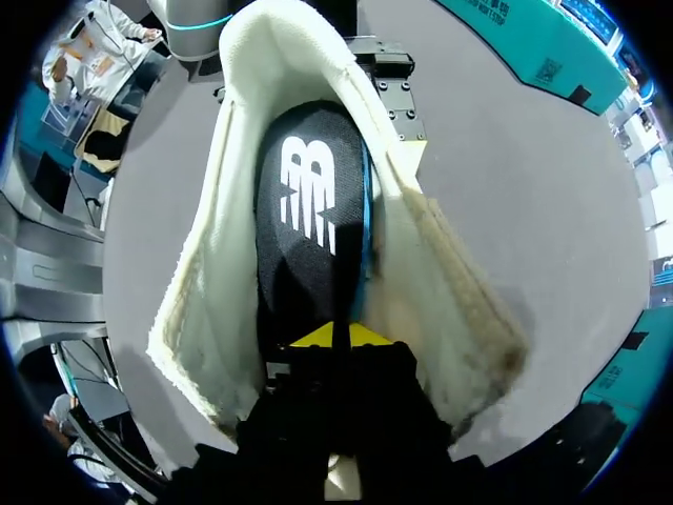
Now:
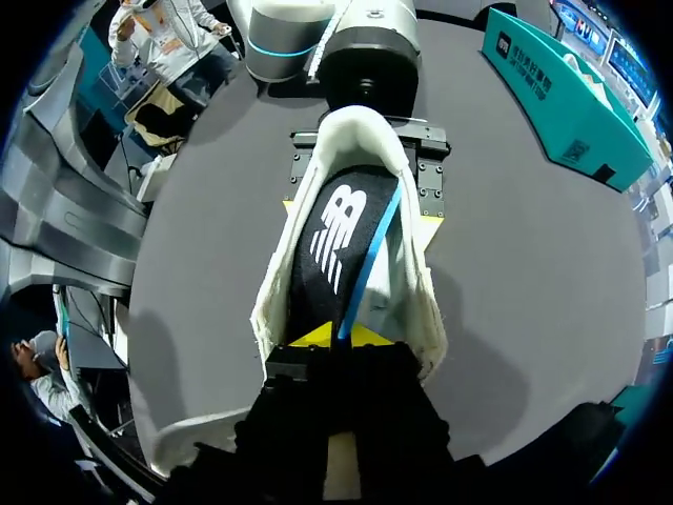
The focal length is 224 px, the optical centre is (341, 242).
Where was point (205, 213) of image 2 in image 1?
[151, 218]
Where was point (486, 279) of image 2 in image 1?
[490, 214]
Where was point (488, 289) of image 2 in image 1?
[495, 226]
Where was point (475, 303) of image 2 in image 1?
[485, 245]
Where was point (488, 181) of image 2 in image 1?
[463, 105]
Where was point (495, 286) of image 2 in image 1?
[503, 221]
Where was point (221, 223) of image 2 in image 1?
[167, 224]
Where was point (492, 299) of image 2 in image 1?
[503, 236]
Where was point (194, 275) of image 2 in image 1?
[154, 291]
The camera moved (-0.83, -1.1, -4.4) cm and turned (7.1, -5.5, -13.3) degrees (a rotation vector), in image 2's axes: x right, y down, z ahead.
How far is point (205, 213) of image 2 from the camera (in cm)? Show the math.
Same point in image 1: (151, 218)
Lens distortion: too large to triangulate
Depth by eye ≈ 24.6 cm
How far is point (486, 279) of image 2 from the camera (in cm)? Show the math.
Same point in image 1: (490, 214)
Lens distortion: too large to triangulate
Depth by eye ≈ 17.5 cm
